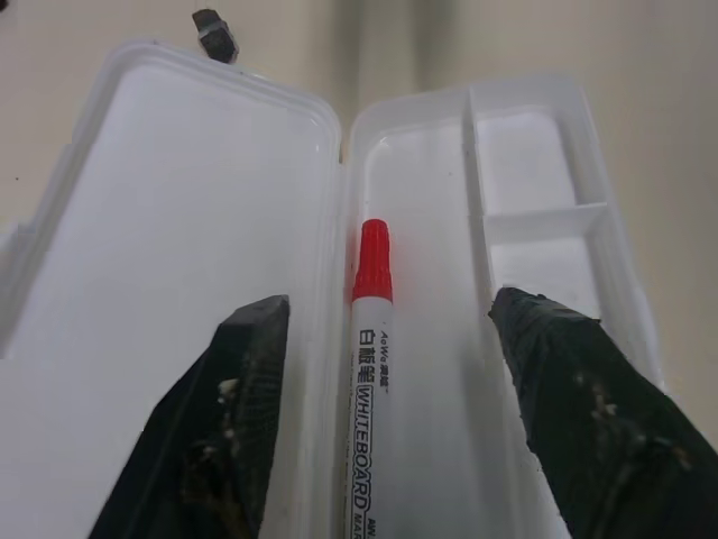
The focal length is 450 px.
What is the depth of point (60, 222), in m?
0.122
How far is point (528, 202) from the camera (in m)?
0.157
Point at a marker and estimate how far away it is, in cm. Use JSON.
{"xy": [370, 451], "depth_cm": 12.4}
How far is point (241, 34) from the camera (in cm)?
24.6
